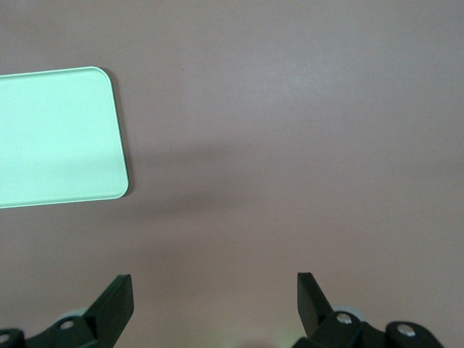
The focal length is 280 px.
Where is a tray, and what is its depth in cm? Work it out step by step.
Position in the image: (61, 155)
Edge pixels: (53, 70), (64, 202)
Size in pixels = √((64 − 53)² + (202 − 70)²) = 132 px
Actual size ≈ 27.0 cm
Depth = focal length × actual size ÷ size in pixels = 280 × 27.0 ÷ 132 = 57.3 cm
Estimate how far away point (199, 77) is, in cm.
54.3
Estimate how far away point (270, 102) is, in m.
0.551
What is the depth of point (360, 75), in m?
0.536
